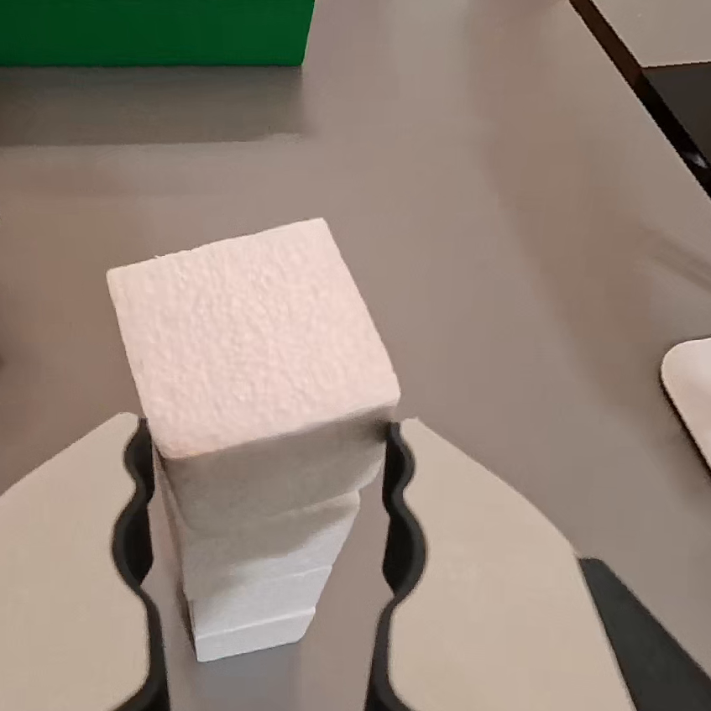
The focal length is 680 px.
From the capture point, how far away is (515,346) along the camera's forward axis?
1.365 ft

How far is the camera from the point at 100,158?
1.484 ft

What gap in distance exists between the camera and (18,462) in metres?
0.315

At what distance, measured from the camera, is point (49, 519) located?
0.091m

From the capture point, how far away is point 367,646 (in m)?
0.293

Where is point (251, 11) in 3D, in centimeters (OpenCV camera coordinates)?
(-7.7, -22.5, 49.7)

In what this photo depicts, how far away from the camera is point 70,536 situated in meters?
0.087

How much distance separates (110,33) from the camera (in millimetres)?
486

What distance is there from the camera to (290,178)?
470 millimetres

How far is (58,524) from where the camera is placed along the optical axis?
0.090 meters
